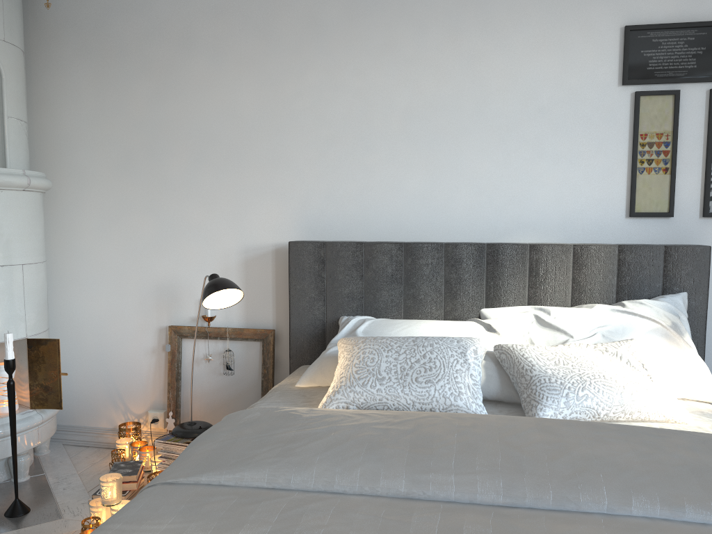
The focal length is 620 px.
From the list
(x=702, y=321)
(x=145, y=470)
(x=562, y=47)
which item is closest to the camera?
(x=702, y=321)

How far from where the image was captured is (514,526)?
1.19m

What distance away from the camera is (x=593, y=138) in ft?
8.34

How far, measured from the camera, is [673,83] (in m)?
2.46

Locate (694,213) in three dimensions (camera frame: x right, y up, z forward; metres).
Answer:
(1.37, 0.26, 2.49)

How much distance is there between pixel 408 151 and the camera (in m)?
2.69

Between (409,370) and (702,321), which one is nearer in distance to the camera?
(409,370)

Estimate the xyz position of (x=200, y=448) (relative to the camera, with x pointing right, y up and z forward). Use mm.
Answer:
(-406, -444, 1612)

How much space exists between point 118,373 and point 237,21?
178cm

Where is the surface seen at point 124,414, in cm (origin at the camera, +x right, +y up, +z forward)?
(-116, -68, 309)

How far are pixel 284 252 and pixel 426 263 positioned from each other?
692 millimetres

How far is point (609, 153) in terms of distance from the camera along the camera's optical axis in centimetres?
254

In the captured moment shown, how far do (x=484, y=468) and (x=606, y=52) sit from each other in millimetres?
1906

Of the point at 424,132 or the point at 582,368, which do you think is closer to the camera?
the point at 582,368

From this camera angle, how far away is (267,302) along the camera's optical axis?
289cm

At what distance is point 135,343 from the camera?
304 centimetres

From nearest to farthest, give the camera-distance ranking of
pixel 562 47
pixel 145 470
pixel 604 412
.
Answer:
1. pixel 604 412
2. pixel 562 47
3. pixel 145 470

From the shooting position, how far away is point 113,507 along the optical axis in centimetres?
228

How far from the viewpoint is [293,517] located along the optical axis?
1229 mm

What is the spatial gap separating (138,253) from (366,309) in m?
1.19

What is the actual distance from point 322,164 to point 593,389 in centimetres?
152

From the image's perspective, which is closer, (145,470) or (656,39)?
(656,39)

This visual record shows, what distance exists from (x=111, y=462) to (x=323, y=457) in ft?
5.73
